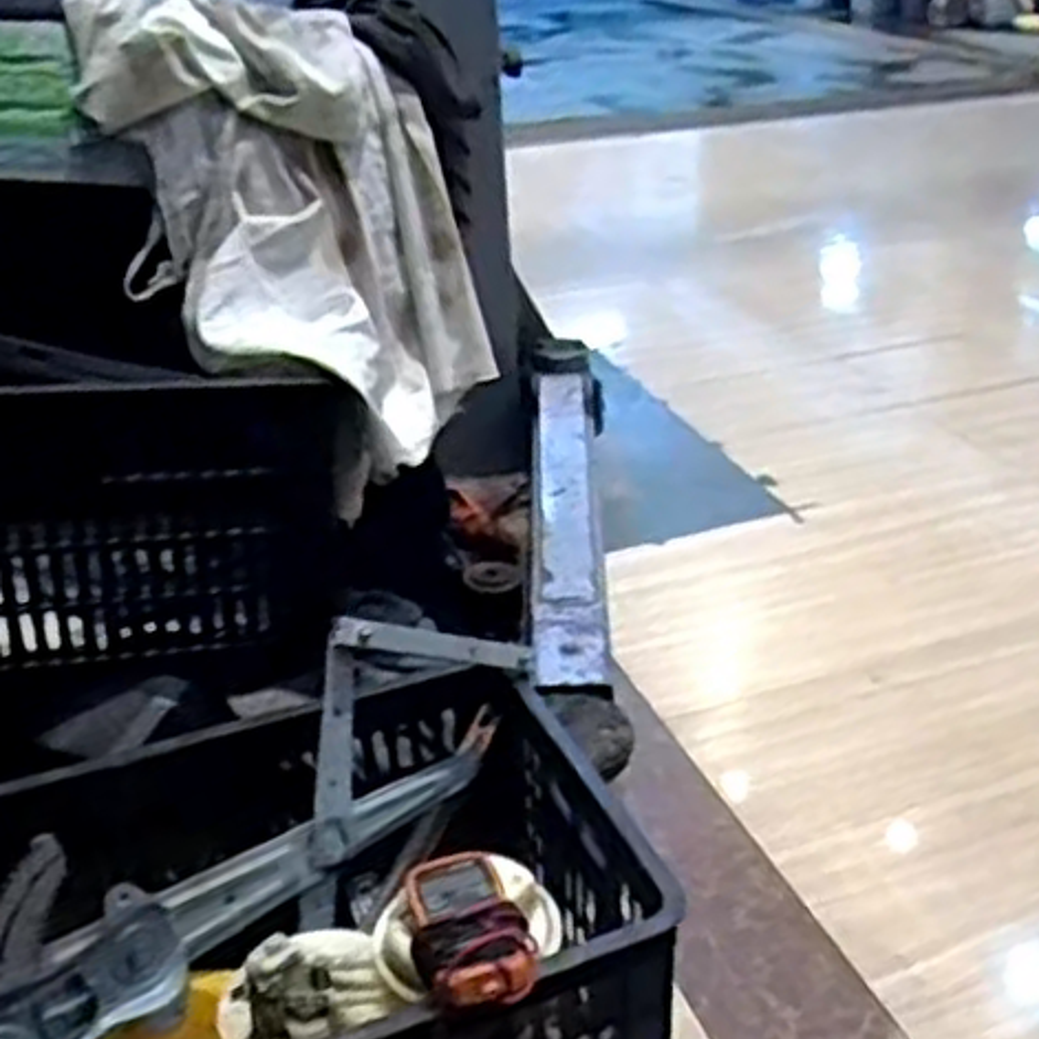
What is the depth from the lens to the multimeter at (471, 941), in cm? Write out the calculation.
Edges: (472, 852), (472, 1010)
Physical span parallel to the image plane ≈ 9.8 cm
Apparent span = 1010 − 852 = 158 px
Focal length ≈ 1260 px
Depth = focal length × physical span / apparent span = 1260 × 9.8 / 158 = 78.2 cm
